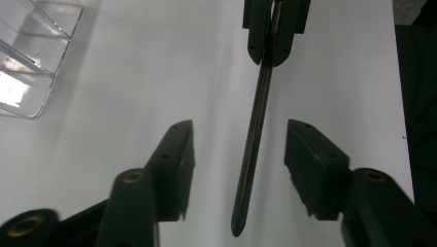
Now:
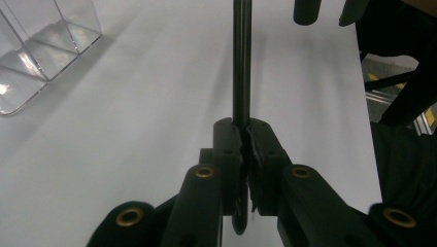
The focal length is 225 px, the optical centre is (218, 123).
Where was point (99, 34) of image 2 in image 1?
[81, 7]
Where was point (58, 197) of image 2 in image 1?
[101, 179]
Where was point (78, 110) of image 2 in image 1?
[90, 98]
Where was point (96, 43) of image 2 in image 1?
[81, 20]
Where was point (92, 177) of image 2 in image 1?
[123, 158]
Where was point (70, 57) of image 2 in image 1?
[63, 42]
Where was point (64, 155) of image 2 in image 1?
[93, 143]
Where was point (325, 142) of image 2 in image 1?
[340, 75]
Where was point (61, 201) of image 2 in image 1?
[105, 182]
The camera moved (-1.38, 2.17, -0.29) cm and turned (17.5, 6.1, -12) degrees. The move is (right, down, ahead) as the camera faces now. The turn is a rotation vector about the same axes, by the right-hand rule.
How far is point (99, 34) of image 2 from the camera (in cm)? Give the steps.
Match in image 1: (81, 7)
Lens distortion: small
Without the rotation = (81, 7) rotated by (-17.5, -6.1, 12) degrees = (85, 54)
Disparity in y = 54 − 34 = 20 px
Pixels from centre = 54 − 123 = -69 px
Depth = (focal length × move down − pixels from centre × move ahead) / disparity = (225 × 2.17 − (-69) × (-0.29)) / 20 = (488.25 − 20.01) / 20 = 468.24 / 20 = 23.4 cm
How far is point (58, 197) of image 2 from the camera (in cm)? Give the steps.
Match in image 1: (101, 179)
Lens distortion: small
Without the rotation = (101, 179) rotated by (-17.5, -6.1, 12) degrees = (32, 232)
Disparity in y = 232 − 197 = 35 px
Pixels from centre = 232 − 123 = 109 px
Depth = (focal length × move down − pixels from centre × move ahead) / disparity = (225 × 2.17 − 109 × (-0.29)) / 35 = (488.25 − (-31.61)) / 35 = 519.86 / 35 = 14.9 cm
